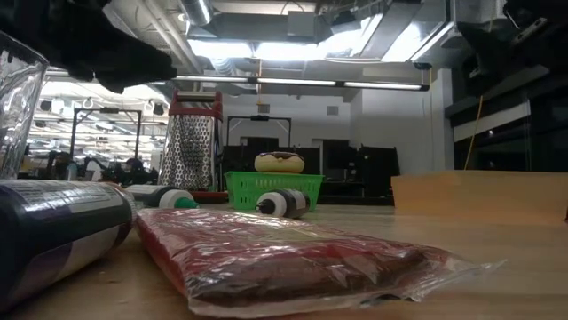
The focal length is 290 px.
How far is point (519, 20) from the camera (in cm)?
37.9
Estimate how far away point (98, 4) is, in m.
0.320
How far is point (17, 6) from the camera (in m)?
0.211
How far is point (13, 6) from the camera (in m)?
0.211
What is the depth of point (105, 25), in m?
0.272
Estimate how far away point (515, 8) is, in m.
0.383
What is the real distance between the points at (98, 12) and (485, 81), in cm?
45.1
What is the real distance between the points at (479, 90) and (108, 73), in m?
0.471
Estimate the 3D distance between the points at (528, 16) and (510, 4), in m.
0.033
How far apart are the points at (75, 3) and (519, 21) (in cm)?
52.6
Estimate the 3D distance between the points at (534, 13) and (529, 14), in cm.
0.6
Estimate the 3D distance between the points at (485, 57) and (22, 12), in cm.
46.3
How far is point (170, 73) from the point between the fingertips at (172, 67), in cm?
1.9
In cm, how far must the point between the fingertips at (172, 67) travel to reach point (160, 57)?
2.5
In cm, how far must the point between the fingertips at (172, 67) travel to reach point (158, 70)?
2.6
